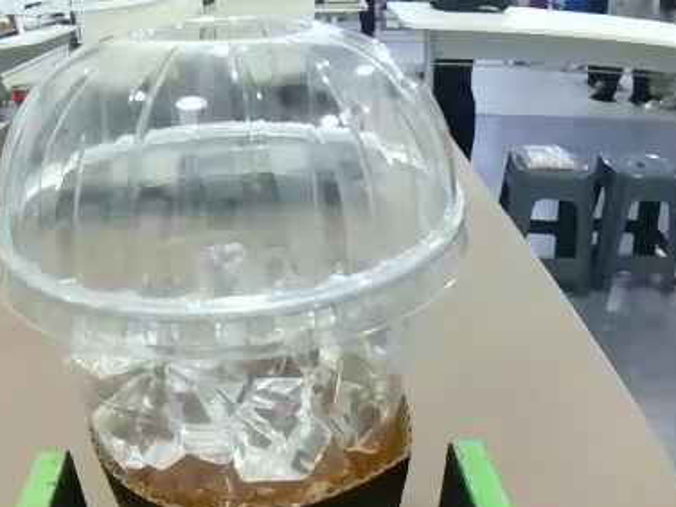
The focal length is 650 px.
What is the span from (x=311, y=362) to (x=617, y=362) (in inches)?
70.78

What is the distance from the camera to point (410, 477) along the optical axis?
24.7cm

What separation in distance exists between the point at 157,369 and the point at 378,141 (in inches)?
2.13

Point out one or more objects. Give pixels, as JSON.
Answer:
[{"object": "clear dome-lidded iced coffee", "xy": [231, 351]}]

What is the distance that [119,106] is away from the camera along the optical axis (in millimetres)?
95

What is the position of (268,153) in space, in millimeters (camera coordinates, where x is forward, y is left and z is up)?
(93, 10, 14)

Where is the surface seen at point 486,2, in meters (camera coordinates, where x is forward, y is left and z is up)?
(1.809, -0.442, 0.746)

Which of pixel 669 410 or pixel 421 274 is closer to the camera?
pixel 421 274

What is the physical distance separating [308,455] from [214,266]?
0.044 metres

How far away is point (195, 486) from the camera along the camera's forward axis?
11.6cm

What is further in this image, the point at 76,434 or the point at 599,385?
the point at 599,385

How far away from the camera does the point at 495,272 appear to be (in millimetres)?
397

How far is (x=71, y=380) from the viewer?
0.304m

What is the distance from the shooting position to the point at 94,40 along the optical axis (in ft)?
1.524

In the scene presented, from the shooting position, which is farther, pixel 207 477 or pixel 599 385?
pixel 599 385

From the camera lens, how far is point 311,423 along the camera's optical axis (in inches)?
4.49

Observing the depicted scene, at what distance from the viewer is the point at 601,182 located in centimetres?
201.4
